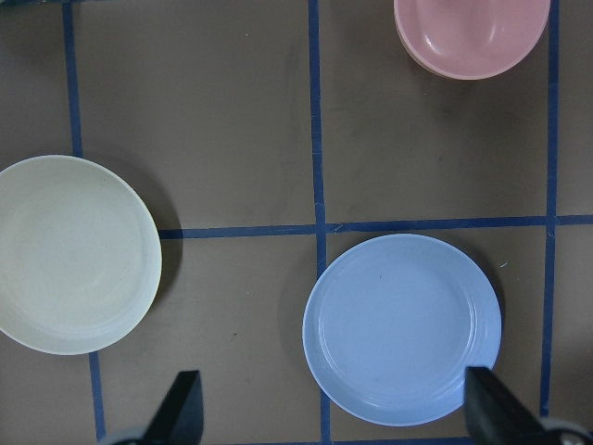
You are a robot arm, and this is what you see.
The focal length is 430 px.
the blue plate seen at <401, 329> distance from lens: 455 mm
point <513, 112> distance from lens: 437 mm
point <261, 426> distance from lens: 471 mm
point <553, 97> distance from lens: 436 mm
